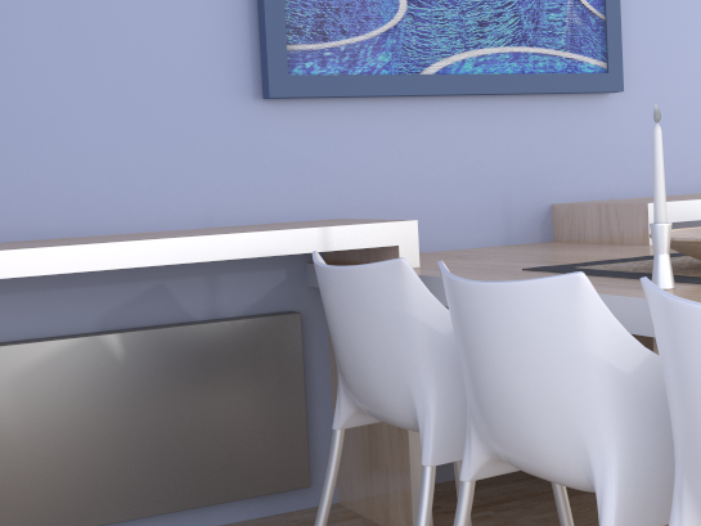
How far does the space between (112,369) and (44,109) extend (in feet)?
2.30

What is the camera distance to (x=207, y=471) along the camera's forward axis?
3126 millimetres

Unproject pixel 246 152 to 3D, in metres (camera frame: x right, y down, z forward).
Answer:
(-0.29, -0.31, 3.22)

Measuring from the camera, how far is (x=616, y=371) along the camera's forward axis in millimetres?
1810

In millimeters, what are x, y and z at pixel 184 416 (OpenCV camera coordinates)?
(-448, 413, 3091)

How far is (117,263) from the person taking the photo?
8.54 feet

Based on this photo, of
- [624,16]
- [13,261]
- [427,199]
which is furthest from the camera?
[624,16]

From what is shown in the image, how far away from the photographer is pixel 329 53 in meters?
3.25

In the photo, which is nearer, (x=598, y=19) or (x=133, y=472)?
(x=133, y=472)

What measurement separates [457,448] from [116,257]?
89 cm

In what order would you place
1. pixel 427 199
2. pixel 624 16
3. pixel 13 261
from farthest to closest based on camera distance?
pixel 624 16 > pixel 427 199 > pixel 13 261

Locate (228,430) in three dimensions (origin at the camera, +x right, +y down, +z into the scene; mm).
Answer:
(-336, 459, 3148)

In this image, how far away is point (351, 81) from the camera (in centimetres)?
328

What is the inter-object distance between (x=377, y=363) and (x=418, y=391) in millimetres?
116

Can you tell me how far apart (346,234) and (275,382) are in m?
0.57

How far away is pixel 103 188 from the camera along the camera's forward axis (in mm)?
3046

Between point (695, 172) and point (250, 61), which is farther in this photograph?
point (695, 172)

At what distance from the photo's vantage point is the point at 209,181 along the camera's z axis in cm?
318

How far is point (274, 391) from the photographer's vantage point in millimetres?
3205

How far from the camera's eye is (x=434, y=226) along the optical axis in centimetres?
350

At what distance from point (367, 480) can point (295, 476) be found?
0.68 ft

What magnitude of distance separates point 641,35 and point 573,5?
1.15 feet

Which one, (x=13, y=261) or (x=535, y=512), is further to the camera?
(x=535, y=512)
